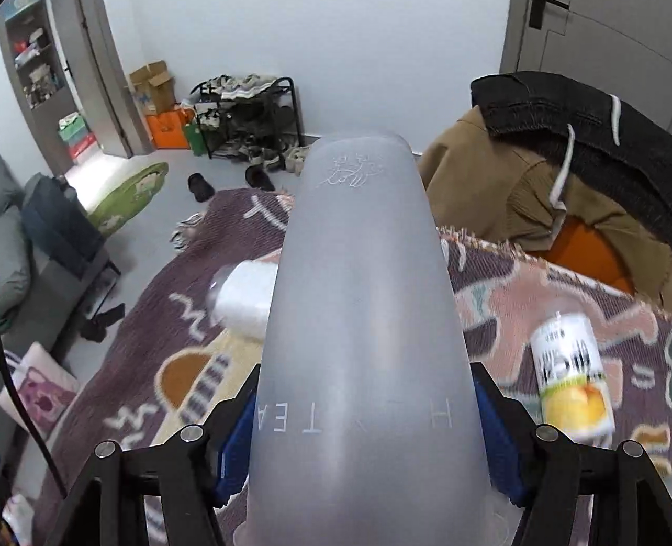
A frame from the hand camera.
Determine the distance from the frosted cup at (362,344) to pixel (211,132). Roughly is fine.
About 2147 mm
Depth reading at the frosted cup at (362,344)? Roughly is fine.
About 90 mm
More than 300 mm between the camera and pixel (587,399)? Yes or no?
No
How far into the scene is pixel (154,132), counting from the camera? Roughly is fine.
About 2115 mm
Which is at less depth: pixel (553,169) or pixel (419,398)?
Pixel (419,398)
